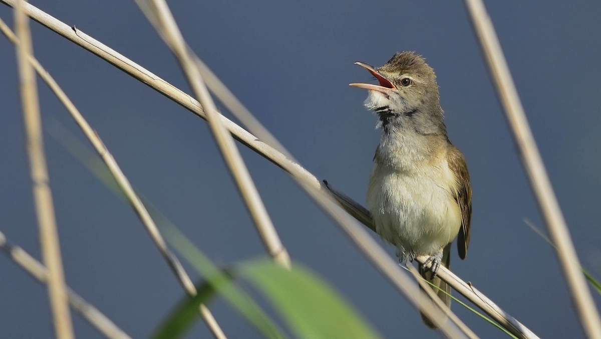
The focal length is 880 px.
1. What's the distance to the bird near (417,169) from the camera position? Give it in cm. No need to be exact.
50 cm
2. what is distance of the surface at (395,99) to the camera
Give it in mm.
516 mm
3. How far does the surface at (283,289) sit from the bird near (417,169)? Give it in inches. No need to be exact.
9 in
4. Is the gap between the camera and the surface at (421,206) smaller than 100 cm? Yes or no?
yes
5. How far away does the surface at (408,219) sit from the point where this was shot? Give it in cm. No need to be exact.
50 cm
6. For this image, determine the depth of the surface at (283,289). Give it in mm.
274 mm
